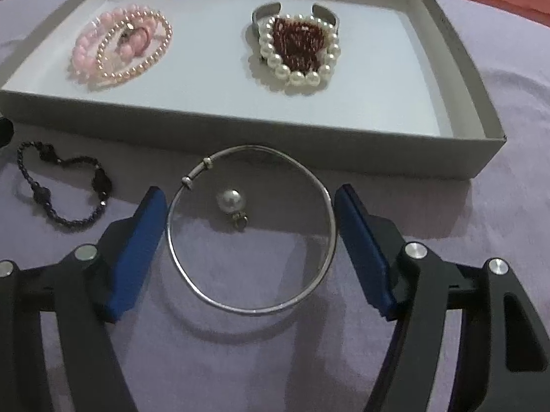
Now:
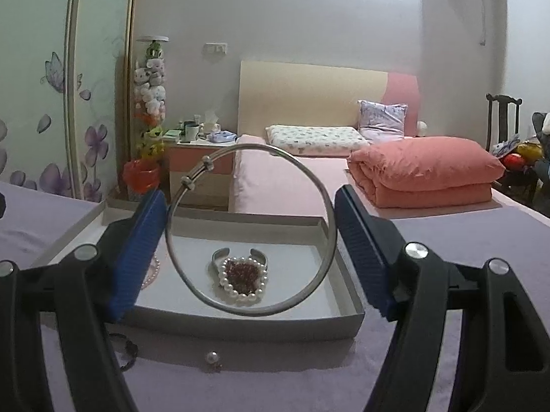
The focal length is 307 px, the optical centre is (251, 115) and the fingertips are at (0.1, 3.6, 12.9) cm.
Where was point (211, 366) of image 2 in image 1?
[229, 218]
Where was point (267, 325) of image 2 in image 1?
[335, 135]
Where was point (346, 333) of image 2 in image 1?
[462, 171]
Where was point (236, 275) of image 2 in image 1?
[289, 41]
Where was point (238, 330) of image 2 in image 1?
[287, 140]
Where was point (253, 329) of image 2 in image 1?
[311, 140]
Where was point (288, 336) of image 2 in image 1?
[369, 161]
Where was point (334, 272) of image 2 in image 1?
[442, 62]
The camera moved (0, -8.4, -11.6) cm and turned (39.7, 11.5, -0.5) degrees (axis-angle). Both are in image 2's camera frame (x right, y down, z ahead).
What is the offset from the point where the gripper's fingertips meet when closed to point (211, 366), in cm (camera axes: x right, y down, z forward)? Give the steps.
Match in image 1: (229, 218)
Lens distortion: too large to triangulate
Depth by eye ≈ 18.5 cm
Right of the camera ≈ -3.2 cm
Down from the camera ≈ 20.3 cm
Offset = (right, down, depth) - fingertips = (-3.2, 20.3, 18.5) - (0.1, 3.6, 12.9) = (-3.3, 16.7, 5.6) cm
Between the fingers? no
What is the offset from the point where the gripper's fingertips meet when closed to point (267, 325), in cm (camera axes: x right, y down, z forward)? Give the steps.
Match in image 1: (335, 135)
Lens distortion: too large to triangulate
Depth by eye ≈ 20.9 cm
Right of the camera ≈ 1.3 cm
Down from the camera ≈ 17.2 cm
Offset = (right, down, depth) - fingertips = (1.3, 17.2, 20.9) - (0.1, 3.6, 12.9) = (1.2, 13.6, 8.0) cm
Between the fingers? no
